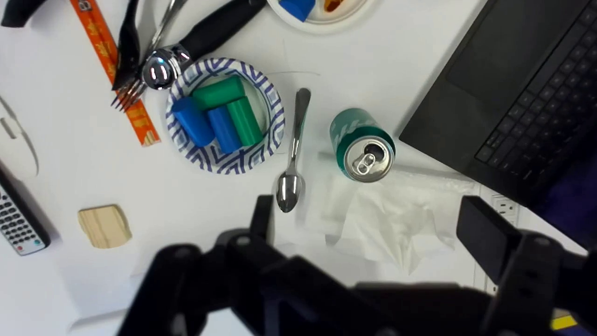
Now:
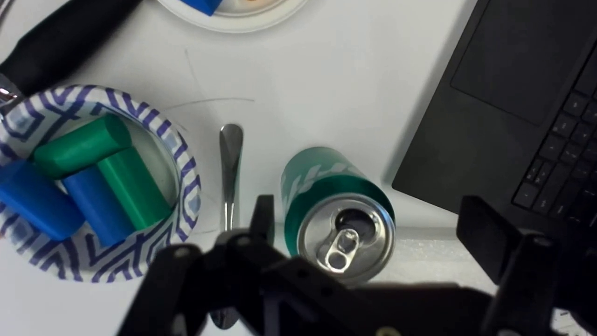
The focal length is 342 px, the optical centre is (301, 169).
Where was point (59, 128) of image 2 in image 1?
[205, 80]
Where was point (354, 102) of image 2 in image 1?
[382, 82]
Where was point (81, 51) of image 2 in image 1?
[226, 37]
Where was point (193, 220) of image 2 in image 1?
[278, 144]
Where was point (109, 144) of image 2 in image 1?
[236, 94]
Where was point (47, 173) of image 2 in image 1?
[198, 107]
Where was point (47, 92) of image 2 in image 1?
[208, 60]
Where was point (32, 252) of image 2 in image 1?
[187, 151]
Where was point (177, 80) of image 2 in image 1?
[275, 57]
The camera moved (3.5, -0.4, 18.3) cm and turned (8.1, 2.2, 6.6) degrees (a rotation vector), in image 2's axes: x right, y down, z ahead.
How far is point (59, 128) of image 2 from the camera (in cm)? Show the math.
Same point in image 1: (205, 80)
Lens distortion: small
With the camera's turn undone = (205, 80) rotated by (-8.1, -2.2, -6.6) degrees = (186, 141)
Shift in x = 186 - 59 = 127 px
Pixels from centre = 186 - 301 = -115 px
Depth = (focal length × move right - pixels from centre × move ahead) / shift = (342 × 3.5 - (-115) × 18.3) / 127 = (1197 - (-2104.5)) / 127 = 3301.5 / 127 = 26.0 cm
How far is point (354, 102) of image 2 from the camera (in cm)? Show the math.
Same point in image 1: (382, 82)
Lens distortion: small
With the camera's turn undone = (382, 82) rotated by (-8.1, -2.2, -6.6) degrees = (359, 125)
Shift in y = 125 - 102 = 23 px
Pixels from centre = 125 - 169 = -44 px
Depth = (focal length × move down - pixels from centre × move ahead) / shift = (342 × (-0.4) - (-44) × 18.3) / 23 = (-136.8 - (-805.2)) / 23 = 668.4 / 23 = 29.1 cm
